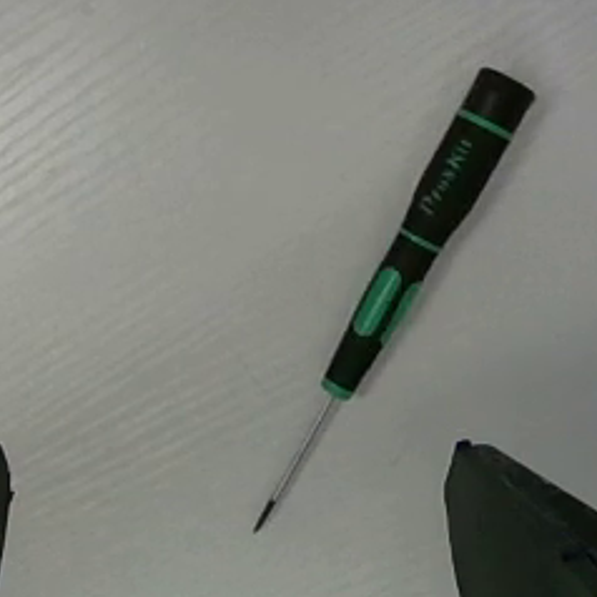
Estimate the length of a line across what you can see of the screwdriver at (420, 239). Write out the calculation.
Physical size ~ 14.5 cm
Endpoints: (258, 529), (511, 79)
Size in pixels = sqrt((511 - 258)**2 + (529 - 79)**2) = 516 px
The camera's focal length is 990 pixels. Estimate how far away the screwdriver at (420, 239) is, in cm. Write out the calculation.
Distance from the camera = focal length * physical size / size in pixels = 990 * 14.5 / 516 = 27.8 cm
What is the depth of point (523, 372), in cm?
27.6
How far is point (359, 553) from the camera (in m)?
0.29
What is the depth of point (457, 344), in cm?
27.8
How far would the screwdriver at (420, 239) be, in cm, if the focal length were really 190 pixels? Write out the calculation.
Distance from the camera = focal length * physical size / size in pixels = 190 * 14.5 / 516 = 5.3 cm
